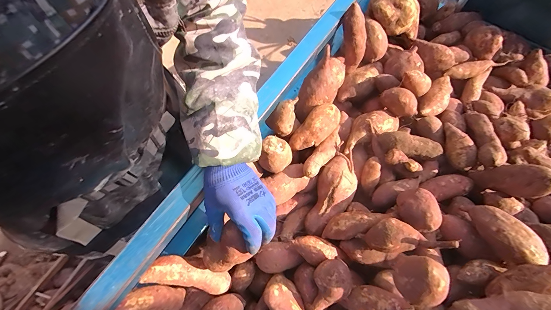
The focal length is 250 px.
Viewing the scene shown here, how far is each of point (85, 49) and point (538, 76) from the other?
0.944m

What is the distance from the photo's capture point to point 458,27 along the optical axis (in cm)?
71.1

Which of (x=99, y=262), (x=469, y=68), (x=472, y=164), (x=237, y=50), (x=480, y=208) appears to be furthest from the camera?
(x=99, y=262)

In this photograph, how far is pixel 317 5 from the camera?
2.131 m

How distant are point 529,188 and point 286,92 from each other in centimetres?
51.6

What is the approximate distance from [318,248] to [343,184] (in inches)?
5.22

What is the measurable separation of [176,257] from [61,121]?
0.352 meters

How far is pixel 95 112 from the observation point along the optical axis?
0.646ft

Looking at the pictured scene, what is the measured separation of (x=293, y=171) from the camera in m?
0.540

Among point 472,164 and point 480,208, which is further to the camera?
point 472,164

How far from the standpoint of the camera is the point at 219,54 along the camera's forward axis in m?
0.345

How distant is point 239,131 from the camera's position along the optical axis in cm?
35.5

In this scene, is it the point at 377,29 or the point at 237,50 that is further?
the point at 377,29

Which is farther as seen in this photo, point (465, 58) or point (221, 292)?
point (465, 58)

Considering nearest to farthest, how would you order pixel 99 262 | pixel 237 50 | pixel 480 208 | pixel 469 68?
pixel 237 50, pixel 480 208, pixel 469 68, pixel 99 262

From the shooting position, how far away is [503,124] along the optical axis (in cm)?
53.8

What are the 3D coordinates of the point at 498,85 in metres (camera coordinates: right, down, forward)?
(0.595, -0.185, 0.677)

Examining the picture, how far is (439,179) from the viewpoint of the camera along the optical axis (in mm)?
522

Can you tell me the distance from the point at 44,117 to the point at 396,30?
0.765 metres

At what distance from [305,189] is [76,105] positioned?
44.9cm

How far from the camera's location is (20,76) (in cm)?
14.9

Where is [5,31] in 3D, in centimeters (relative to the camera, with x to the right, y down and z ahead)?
(-14.9, -6.8, 13.9)

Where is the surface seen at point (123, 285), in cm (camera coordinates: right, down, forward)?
(-20.3, 17.4, 33.8)
